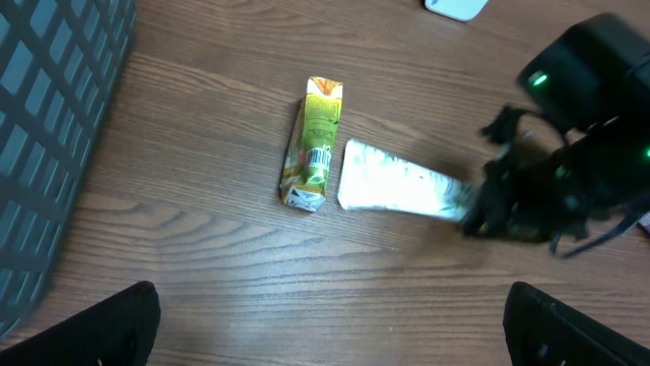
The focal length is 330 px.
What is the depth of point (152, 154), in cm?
33.2
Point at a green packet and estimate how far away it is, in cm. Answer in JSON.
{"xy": [303, 183], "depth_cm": 30.6}
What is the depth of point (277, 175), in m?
0.360
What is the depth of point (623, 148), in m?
0.225
